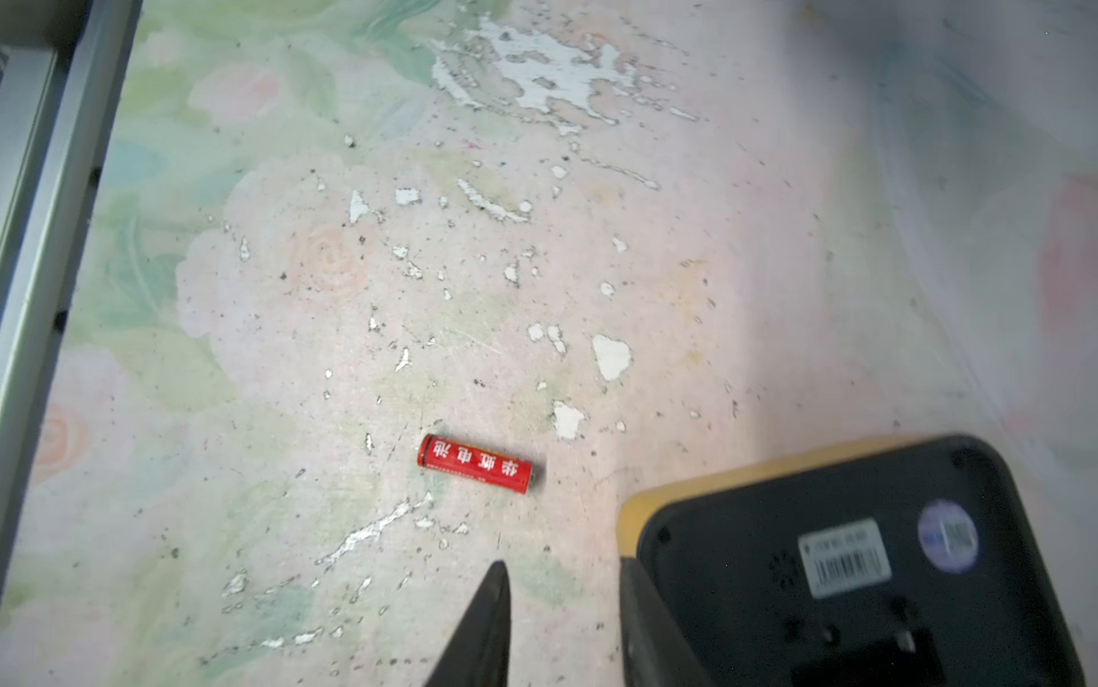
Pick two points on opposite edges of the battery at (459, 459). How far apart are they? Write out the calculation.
Physical size ≈ 4.9 cm
Edges: (420, 448), (531, 479)
Size in the image = √((531 − 420)² + (479 − 448)²) = 115 px
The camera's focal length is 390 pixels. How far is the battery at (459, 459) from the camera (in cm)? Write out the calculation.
Distance from the camera = focal length × physical size / size in the image = 390 × 4.9 / 115 = 16.6 cm
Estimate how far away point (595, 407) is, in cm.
18.4
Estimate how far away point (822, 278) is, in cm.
20.6
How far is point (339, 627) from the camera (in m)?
0.160
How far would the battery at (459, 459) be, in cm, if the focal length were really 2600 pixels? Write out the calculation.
Distance from the camera = focal length × physical size / size in the image = 2600 × 4.9 / 115 = 110.8 cm
